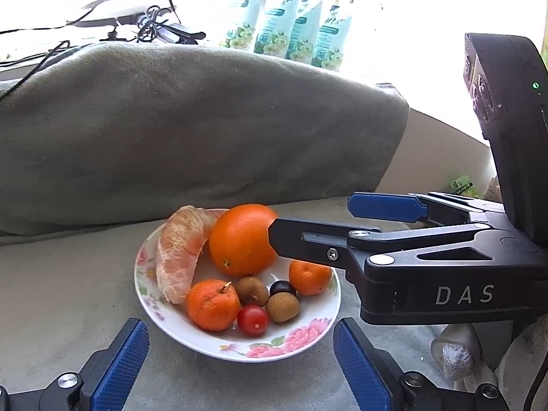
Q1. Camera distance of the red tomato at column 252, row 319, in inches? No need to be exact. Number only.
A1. 9

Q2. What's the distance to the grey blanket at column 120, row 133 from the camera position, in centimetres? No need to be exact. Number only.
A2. 23

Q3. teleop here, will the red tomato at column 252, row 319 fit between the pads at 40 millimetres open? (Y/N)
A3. Y

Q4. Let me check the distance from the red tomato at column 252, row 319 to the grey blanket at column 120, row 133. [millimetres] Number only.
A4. 200

